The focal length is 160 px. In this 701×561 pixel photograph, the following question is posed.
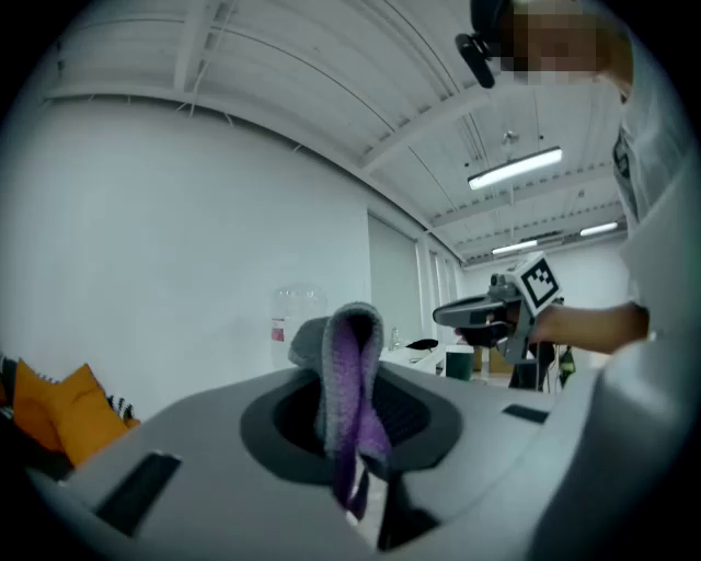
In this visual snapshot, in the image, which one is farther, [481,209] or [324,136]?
[481,209]

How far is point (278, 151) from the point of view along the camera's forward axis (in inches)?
46.68

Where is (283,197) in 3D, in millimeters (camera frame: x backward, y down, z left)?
(-1169, -654, 532)

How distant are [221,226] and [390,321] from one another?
1.987 m

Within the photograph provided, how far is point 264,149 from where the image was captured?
1.094 metres

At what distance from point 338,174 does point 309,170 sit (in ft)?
1.330

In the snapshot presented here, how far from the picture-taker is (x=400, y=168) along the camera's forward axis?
70.22 inches

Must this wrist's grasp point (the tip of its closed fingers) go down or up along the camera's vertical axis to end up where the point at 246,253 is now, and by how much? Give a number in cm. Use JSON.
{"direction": "up", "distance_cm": 22.4}

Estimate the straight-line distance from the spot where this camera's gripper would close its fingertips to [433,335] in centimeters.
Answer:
298.0

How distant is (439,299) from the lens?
10.628ft

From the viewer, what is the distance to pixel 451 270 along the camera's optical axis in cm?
413.9

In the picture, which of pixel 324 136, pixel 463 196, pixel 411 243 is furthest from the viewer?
pixel 411 243

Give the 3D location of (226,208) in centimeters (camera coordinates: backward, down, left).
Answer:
(-87.0, -46.5, 80.4)

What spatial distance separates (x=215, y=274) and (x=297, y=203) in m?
0.827

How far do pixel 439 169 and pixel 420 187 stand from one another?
0.410 meters

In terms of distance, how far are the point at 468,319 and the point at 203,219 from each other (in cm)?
127.4

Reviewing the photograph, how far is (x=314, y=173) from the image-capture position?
4.692 ft

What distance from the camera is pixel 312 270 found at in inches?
48.98

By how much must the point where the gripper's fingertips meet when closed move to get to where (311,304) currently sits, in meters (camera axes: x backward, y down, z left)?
(-0.651, 0.057, 0.192)

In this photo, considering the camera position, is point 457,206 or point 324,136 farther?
point 457,206

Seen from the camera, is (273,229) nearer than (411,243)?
Yes

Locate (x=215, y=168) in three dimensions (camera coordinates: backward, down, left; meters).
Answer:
(-0.818, -0.780, 0.937)

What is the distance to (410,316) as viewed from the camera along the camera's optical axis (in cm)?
244.7

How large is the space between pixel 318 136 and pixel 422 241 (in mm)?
2494

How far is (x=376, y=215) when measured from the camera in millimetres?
2264

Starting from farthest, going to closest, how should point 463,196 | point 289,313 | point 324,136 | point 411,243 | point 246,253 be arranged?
point 411,243 → point 463,196 → point 324,136 → point 246,253 → point 289,313

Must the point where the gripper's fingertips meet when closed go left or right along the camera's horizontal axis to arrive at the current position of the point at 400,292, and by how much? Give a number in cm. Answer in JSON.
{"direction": "right", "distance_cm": 71.6}
